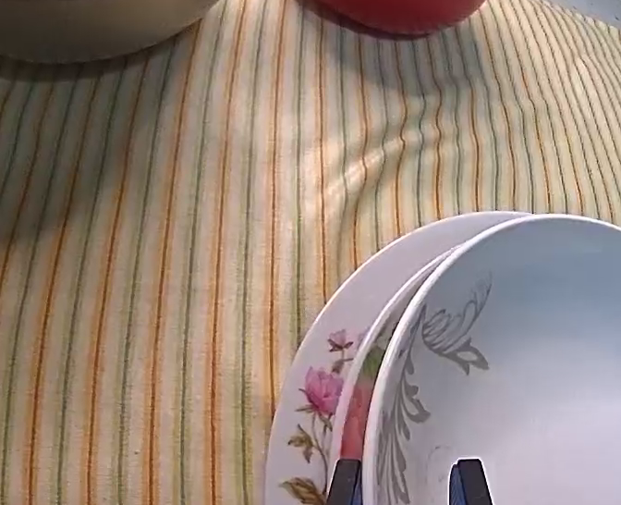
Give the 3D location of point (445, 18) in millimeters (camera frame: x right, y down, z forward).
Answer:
(58, -110, 245)

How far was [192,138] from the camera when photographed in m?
0.204

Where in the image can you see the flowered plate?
[321, 400]

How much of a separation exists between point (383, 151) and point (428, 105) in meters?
0.038

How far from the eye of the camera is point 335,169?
21.1 centimetres

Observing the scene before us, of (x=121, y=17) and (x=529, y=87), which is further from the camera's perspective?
(x=529, y=87)

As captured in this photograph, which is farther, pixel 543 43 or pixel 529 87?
pixel 543 43

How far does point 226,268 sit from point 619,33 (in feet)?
1.143

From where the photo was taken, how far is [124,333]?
0.167 metres

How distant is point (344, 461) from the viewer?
0.114m

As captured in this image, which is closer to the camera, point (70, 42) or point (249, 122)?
point (70, 42)

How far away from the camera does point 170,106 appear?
20.7 centimetres

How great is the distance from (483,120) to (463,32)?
0.068 m

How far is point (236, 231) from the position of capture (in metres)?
0.191

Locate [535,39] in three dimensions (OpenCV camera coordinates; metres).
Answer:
(0.128, -0.132, 0.306)

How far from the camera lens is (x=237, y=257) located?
187 mm

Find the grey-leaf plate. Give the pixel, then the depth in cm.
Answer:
[570,447], 15.8 cm

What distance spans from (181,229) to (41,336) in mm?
58

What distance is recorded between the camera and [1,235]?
0.171 m

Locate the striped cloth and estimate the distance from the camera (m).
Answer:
(53, 271), 0.170 m
